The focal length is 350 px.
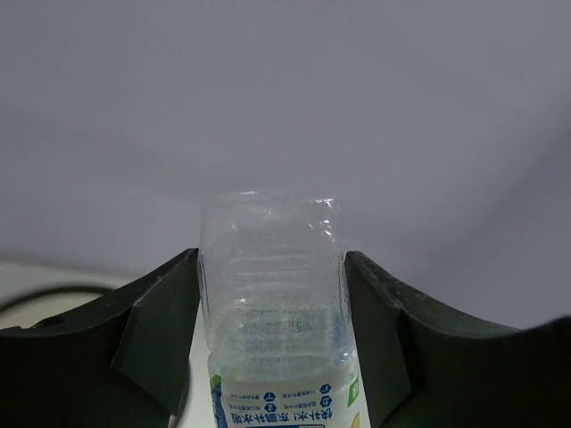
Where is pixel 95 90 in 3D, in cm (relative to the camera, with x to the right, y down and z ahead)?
(-25.7, -17.2, 46.2)

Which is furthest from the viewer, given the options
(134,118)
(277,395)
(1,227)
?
(1,227)

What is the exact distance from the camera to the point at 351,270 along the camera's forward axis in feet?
0.442

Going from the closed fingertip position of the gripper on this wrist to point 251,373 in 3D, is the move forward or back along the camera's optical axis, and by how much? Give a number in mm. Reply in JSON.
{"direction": "back", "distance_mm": 25}

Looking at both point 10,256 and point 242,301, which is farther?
point 10,256

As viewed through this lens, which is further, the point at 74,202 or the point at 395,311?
the point at 74,202

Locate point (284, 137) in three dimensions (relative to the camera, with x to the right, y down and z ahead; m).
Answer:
(-0.006, -0.135, 0.578)

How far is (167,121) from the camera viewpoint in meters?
0.513

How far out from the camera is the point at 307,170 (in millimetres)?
632

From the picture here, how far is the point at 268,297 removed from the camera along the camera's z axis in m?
0.141

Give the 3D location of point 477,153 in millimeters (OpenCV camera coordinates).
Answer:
(388, -134, 709)

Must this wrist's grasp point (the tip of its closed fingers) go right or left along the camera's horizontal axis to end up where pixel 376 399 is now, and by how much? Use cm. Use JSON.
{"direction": "right", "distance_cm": 3.2}

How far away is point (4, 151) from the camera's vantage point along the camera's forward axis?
0.481 meters

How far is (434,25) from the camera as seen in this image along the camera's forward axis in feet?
1.694

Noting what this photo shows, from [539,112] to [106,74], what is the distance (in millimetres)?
764

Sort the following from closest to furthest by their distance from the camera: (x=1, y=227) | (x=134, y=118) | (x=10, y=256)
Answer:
(x=134, y=118) < (x=1, y=227) < (x=10, y=256)

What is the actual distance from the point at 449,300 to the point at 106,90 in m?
0.842

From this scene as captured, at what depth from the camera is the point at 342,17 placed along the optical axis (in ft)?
1.575

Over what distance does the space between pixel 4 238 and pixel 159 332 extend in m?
0.635

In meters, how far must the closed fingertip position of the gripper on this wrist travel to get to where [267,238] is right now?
0.009

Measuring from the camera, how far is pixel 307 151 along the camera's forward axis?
0.606 metres

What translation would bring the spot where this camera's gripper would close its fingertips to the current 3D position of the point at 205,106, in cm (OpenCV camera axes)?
(-11.6, -18.2, 36.4)

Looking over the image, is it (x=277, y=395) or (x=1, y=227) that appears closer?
(x=277, y=395)

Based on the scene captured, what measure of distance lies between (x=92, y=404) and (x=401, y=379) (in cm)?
6.6

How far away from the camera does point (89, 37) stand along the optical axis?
423mm

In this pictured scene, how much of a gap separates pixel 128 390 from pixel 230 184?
1.781 ft

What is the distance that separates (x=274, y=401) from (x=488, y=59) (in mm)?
652
